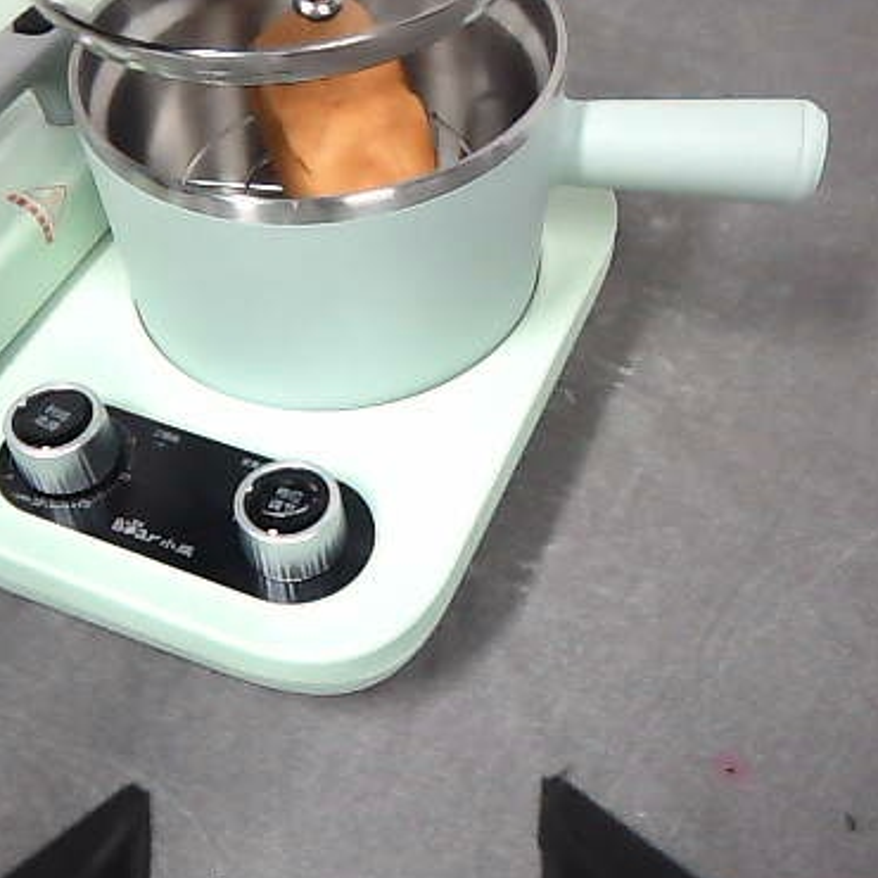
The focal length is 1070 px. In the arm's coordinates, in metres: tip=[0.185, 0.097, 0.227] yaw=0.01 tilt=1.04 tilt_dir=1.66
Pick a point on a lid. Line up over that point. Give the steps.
Lid: at (207, 53)
Going straight down, the gripper lands: below the image
Offset right in the image: about -0.043 m
Offset up in the image: about 0.249 m
Image right, in the arm's axes = (cos(yaw), sin(yaw)) = (cos(0.01), sin(0.01)) = (1.000, 0.010)
Image up, in the arm's axes = (-sin(yaw), cos(yaw)) = (-0.010, 1.000)
Move = offset right * image right + offset up * image up = -0.043 * (1.000, 0.010) + 0.249 * (-0.010, 1.000) = (-0.045, 0.249) m
New position = tip + move = (0.185, 0.097) + (-0.045, 0.249) = (0.140, 0.346) m
Distance to move = sqrt((-0.045)^2 + 0.249^2) = 0.253 m
Lined up before the move (within 0.02 m)? 0.253 >= 0.02, so no
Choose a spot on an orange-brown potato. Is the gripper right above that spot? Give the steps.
Orange-brown potato: at (354, 131)
Going straight down, the gripper lands: below the image
Offset right in the image: about -0.004 m
Offset up in the image: about 0.252 m
Image right, in the arm's axes = (cos(yaw), sin(yaw)) = (cos(0.01), sin(0.01)) = (1.000, 0.010)
Image up, in the arm's axes = (-sin(yaw), cos(yaw)) = (-0.010, 1.000)
Move = offset right * image right + offset up * image up = -0.004 * (1.000, 0.010) + 0.252 * (-0.010, 1.000) = (-0.007, 0.252) m
New position = tip + move = (0.185, 0.097) + (-0.007, 0.252) = (0.178, 0.349) m
Distance to move = sqrt((-0.007)^2 + 0.252^2) = 0.252 m
Lined up (within 0.02 m)? 0.252 >= 0.02, so no
